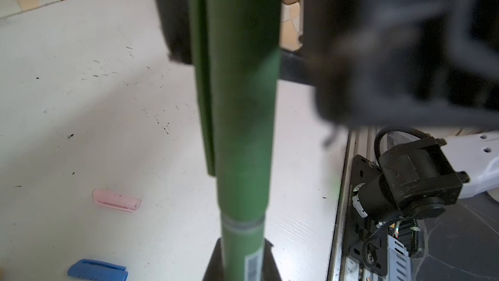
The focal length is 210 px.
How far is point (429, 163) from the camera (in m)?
0.272
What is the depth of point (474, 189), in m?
0.250
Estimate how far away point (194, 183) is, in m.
0.316
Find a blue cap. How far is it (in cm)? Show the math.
Location: (96, 270)
Edges: (71, 266), (127, 276)
Apparent size = √((127 - 71)² + (276 - 266)²) = 57 px
Physical size ≈ 5.8 cm
Depth = focal length · physical size / apparent size = 210 · 5.8 / 57 = 21.4 cm
